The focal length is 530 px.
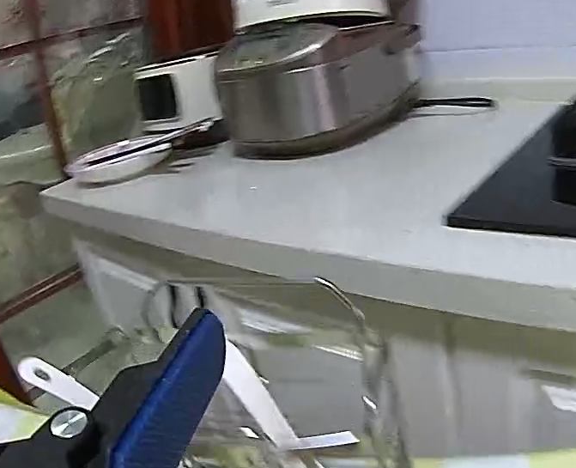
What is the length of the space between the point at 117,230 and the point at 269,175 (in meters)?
0.237

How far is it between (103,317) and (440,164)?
0.735 m

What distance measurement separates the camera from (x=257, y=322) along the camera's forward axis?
63.8 cm

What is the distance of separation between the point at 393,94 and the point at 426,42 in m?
0.216

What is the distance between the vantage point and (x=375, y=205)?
533 millimetres

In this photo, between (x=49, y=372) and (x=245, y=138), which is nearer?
(x=49, y=372)

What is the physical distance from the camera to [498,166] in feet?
1.776

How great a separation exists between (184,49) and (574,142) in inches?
39.82

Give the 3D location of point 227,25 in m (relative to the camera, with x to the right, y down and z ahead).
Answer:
(-0.163, -0.494, 1.211)

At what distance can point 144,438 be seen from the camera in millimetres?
86

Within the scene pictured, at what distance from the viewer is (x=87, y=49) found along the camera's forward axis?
1.102 metres

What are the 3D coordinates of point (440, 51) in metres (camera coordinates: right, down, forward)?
(0.279, -0.341, 0.921)

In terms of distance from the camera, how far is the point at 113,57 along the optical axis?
3.820ft

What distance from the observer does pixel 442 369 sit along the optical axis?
0.461 metres

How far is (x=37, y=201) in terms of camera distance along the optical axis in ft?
3.527

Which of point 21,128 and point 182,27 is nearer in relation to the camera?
point 21,128

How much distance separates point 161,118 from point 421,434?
0.714m

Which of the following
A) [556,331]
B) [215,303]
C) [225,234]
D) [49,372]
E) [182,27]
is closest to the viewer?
[49,372]

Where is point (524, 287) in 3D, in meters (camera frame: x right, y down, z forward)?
(0.162, 0.040, 0.342)

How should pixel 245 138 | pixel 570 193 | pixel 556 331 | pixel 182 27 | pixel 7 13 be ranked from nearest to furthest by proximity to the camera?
1. pixel 556 331
2. pixel 570 193
3. pixel 245 138
4. pixel 7 13
5. pixel 182 27

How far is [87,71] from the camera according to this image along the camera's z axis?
1116 mm

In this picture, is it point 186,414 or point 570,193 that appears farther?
point 570,193
